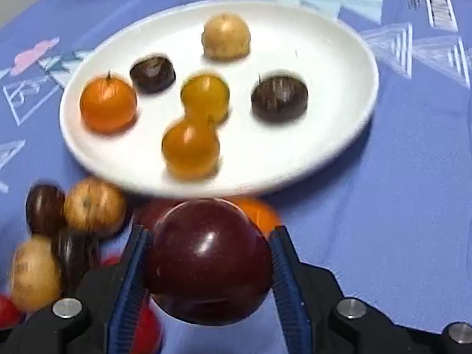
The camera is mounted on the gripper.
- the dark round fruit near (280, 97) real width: 41 mm.
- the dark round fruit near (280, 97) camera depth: 269 mm.
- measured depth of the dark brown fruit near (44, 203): 217 mm.
